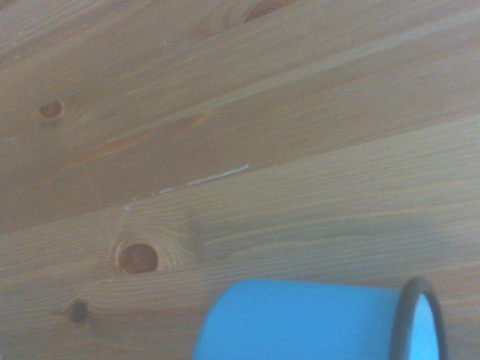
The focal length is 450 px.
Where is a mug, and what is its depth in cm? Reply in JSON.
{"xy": [315, 320], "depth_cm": 15.7}
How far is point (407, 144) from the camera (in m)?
0.224
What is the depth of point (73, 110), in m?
0.338
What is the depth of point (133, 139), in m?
0.307
